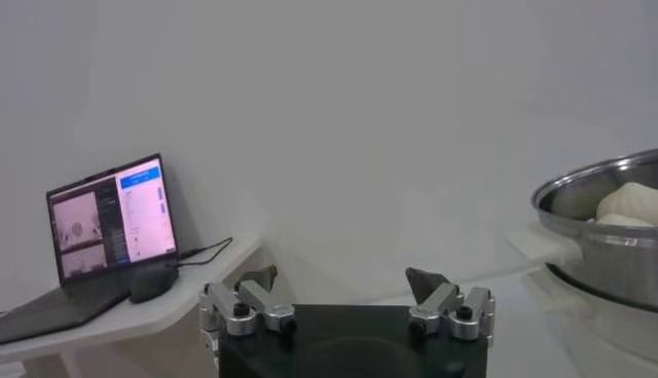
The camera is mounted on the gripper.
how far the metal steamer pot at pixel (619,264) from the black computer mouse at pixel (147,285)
626 millimetres
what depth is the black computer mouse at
561 millimetres
